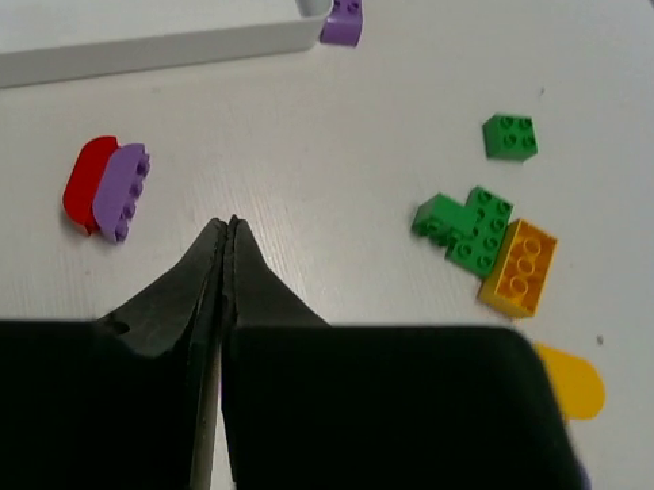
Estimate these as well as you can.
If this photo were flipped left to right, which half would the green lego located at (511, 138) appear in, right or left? left
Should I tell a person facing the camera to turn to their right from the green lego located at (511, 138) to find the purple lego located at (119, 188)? yes
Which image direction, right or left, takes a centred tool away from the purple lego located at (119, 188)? right
